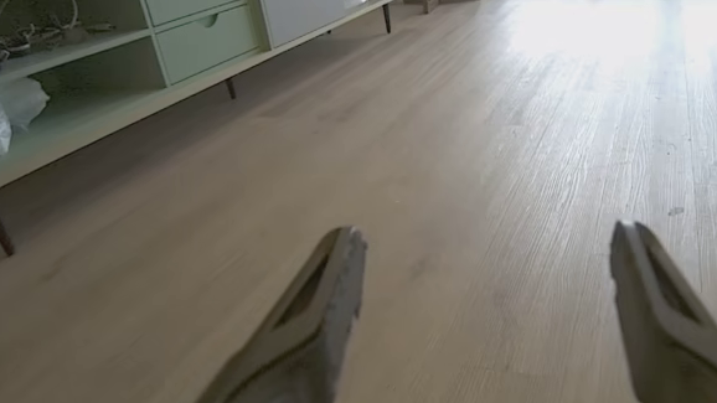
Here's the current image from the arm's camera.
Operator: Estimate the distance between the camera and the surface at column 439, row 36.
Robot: approx. 249 centimeters
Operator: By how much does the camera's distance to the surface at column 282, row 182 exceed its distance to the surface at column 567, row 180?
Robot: approx. 24 centimeters
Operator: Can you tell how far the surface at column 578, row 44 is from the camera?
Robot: approx. 210 centimeters
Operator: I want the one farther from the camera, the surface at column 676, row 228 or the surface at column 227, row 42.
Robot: the surface at column 227, row 42
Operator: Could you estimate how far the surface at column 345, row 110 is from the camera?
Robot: approx. 183 centimeters
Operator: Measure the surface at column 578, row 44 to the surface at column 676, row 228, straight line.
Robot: approx. 129 centimeters
